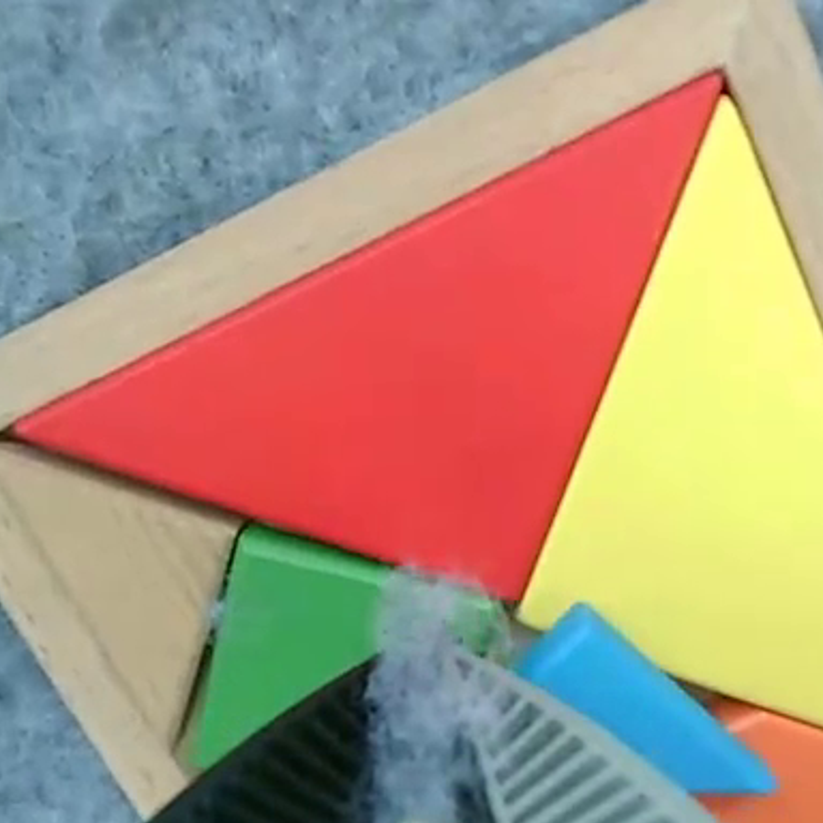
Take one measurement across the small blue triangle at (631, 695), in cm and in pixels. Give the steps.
Physical size ≈ 3.7 cm
Opposite edges: (544, 635), (773, 794)
Size in pixels = √((773 − 544)² + (794 − 635)²) = 279 px
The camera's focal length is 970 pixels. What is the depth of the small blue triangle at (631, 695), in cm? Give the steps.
Depth = focal length × physical size / size in pixels = 970 × 3.7 / 279 = 12.9 cm
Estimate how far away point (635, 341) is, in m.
0.116
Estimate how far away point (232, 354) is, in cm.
11.8
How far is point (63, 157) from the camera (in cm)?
12.1
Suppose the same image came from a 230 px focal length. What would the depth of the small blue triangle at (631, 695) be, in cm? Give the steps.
Depth = focal length × physical size / size in pixels = 230 × 3.7 / 279 = 3.1 cm
